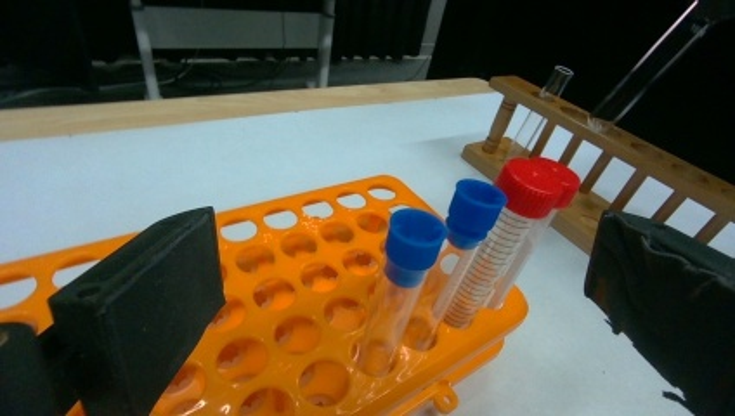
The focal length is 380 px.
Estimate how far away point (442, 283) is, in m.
0.136
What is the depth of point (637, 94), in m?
0.264
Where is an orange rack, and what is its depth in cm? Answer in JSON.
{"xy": [269, 366], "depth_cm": 13.9}
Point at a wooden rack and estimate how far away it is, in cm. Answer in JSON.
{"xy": [695, 186], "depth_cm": 23.5}
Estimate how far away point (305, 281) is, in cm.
17.9
